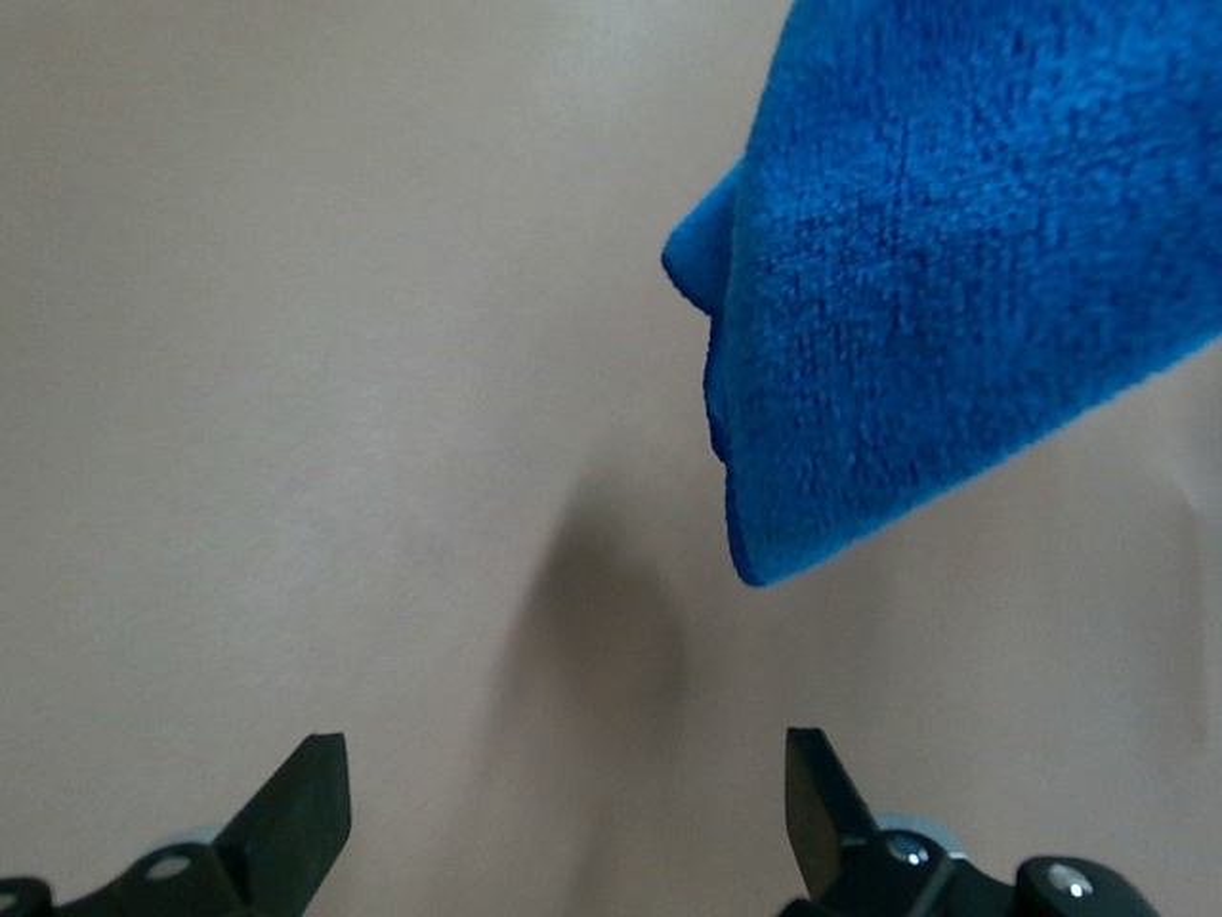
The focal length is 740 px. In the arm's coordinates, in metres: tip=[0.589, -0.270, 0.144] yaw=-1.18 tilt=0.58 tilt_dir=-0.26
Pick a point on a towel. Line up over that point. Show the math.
Towel: pixel (957, 243)
Where the gripper would land: (455, 750)
Gap right in the image ≈ 0.054 m
Gap up in the image ≈ 0.091 m
Image right, in the arm's axes = (cos(yaw), sin(yaw)) = (cos(-1.18), sin(-1.18)) = (0.381, -0.925)
Image up, in the arm's axes = (-sin(yaw), cos(yaw)) = (0.925, 0.381)
Move = gap right · image right + gap up · image up = 0.054 · (0.381, -0.925) + 0.091 · (0.925, 0.381) = (0.105, -0.015) m
Target = tip + move = (0.589, -0.270) + (0.105, -0.015) = (0.694, -0.285) m
Distance to move = √(0.105² + (-0.015)²) = 0.106 m
Lined up before moving (within 0.02 m)? 0.106 ≥ 0.02, so no
